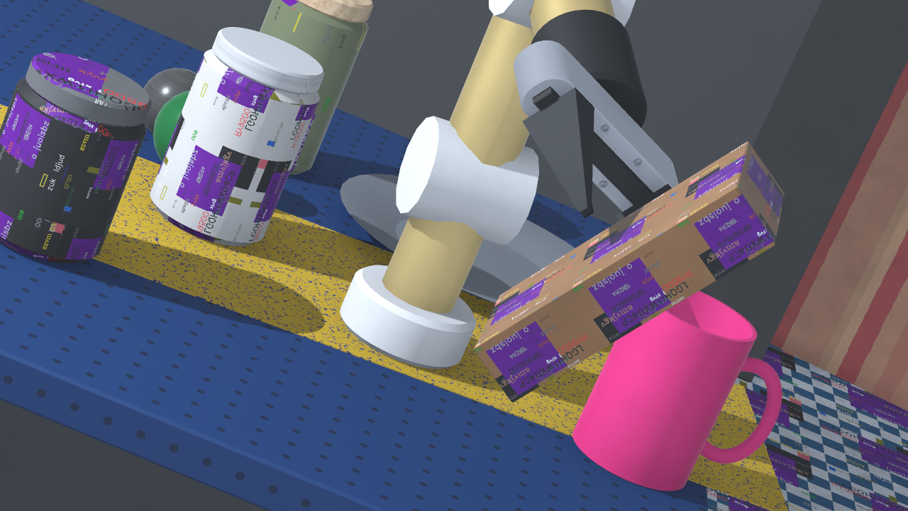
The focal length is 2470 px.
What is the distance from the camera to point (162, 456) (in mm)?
1436

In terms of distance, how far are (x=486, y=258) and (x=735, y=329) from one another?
0.317 metres

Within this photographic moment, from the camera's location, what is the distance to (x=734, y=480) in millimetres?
1710

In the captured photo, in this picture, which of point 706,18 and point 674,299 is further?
point 706,18

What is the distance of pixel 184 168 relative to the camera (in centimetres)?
171.2

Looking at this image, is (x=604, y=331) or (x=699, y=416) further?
(x=699, y=416)

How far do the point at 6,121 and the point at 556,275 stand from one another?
398 millimetres

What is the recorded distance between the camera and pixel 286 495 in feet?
4.715

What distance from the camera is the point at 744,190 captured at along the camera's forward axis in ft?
4.295

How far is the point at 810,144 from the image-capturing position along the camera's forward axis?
14.466ft

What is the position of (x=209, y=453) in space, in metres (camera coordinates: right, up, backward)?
(-0.142, -0.115, -1.433)

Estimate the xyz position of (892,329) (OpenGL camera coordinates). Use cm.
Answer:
(84.5, -14.3, -475.8)

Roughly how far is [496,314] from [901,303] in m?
3.449

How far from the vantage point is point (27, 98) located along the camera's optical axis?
5.078ft

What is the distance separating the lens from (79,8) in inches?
83.73

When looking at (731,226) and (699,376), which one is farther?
(699,376)
